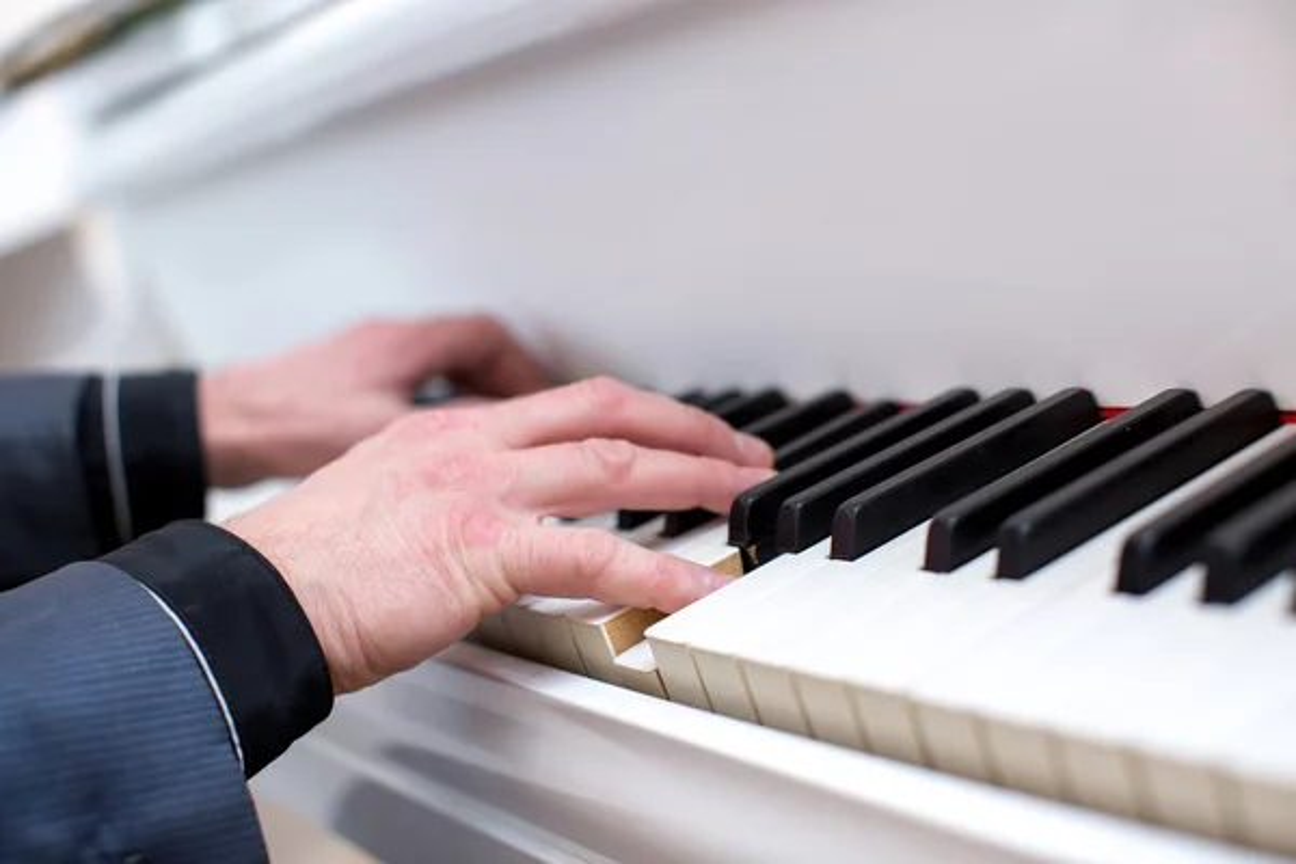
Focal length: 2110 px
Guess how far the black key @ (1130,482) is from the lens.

approx. 0.559 m

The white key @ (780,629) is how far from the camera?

approx. 0.539 m

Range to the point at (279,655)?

approx. 0.590 m

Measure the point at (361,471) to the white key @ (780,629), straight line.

approx. 0.168 m

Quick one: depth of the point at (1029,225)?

approx. 0.632 m

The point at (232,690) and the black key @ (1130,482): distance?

approx. 0.250 m

